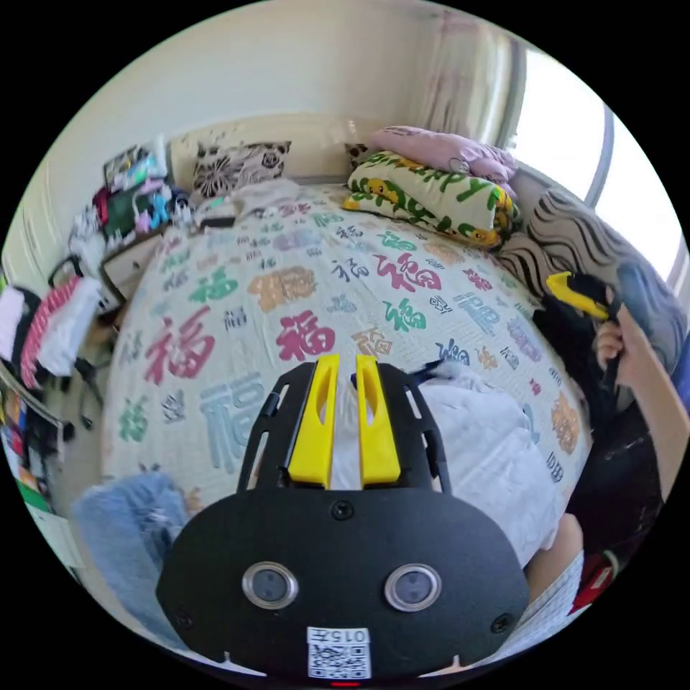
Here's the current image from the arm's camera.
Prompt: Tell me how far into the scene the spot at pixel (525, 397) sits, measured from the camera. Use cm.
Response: 35.9 centimeters

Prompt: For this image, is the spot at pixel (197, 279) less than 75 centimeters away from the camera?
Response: Yes

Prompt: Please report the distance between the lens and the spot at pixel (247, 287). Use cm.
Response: 47.4 centimeters

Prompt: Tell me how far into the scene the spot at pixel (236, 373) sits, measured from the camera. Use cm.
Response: 33.7 centimeters

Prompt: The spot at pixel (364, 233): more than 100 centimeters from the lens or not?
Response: No

